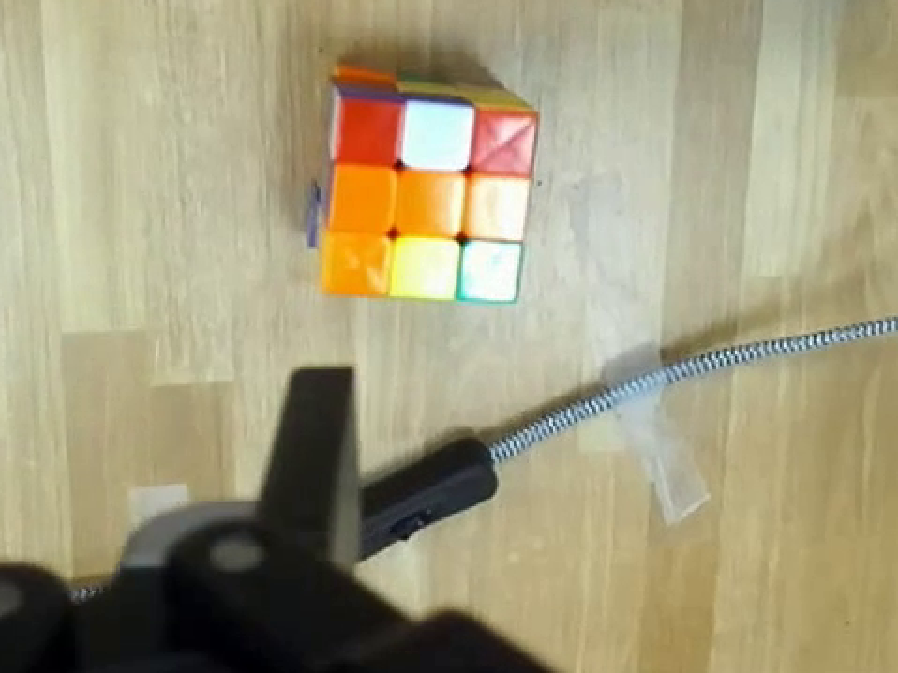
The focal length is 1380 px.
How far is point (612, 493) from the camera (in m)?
0.46
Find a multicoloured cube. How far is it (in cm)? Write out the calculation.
Location: (434, 145)
Edges: (411, 297), (436, 83)
Apparent size = sqrt((436 - 411)**2 + (297 - 83)**2) = 215 px
True size ~ 5.9 cm
Depth = focal length * true size / apparent size = 1380 * 5.9 / 215 = 37.9 cm
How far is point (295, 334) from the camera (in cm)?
43.2
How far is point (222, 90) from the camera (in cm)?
40.9
